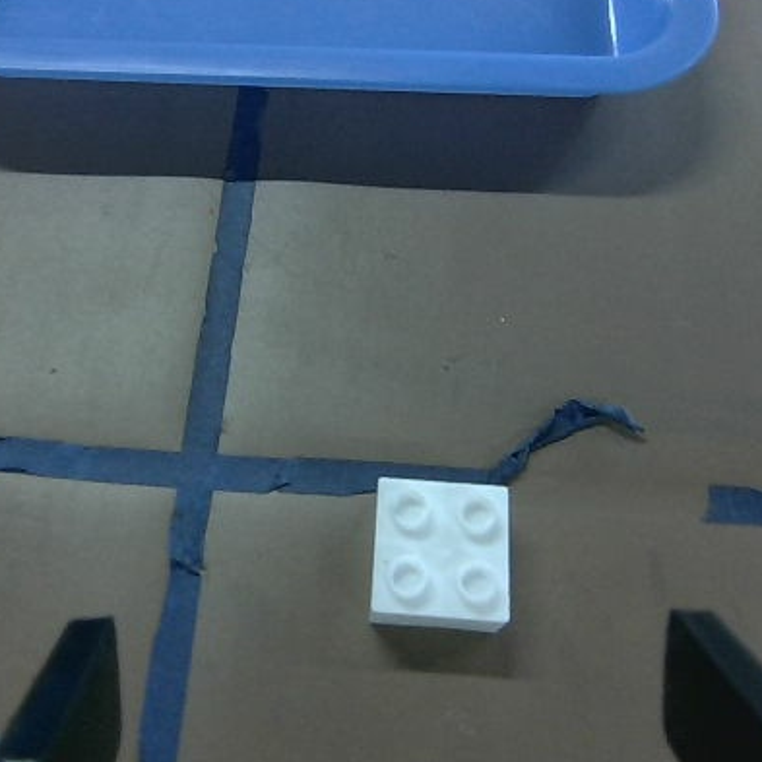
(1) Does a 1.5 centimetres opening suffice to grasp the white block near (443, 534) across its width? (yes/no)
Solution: no
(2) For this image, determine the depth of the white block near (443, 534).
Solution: approx. 21.4 centimetres
